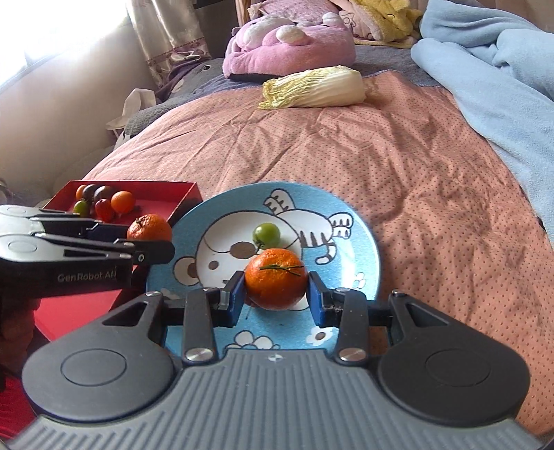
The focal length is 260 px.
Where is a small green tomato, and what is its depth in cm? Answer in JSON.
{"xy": [265, 234], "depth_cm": 23.6}
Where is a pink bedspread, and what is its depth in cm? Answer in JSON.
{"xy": [381, 166], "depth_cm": 29.5}
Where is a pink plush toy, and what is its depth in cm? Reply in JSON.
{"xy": [289, 47], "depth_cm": 49.3}
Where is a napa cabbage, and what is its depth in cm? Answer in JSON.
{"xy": [313, 87], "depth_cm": 42.0}
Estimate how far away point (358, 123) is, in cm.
36.8
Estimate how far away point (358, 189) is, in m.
0.271
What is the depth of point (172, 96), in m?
1.232
